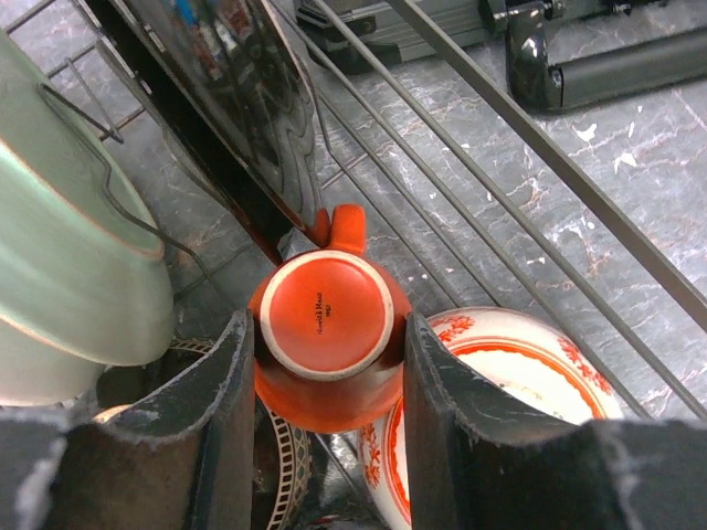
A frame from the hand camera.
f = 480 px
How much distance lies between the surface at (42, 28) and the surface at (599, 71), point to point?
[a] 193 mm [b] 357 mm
[b]
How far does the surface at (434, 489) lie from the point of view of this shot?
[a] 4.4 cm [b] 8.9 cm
[b]
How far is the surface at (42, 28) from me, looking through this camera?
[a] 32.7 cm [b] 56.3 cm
[a]
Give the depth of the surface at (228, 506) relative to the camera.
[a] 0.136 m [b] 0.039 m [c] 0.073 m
[c]
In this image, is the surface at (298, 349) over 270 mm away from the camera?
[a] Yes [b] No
[b]
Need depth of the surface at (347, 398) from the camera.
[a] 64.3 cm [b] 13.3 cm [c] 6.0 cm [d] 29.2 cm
[b]
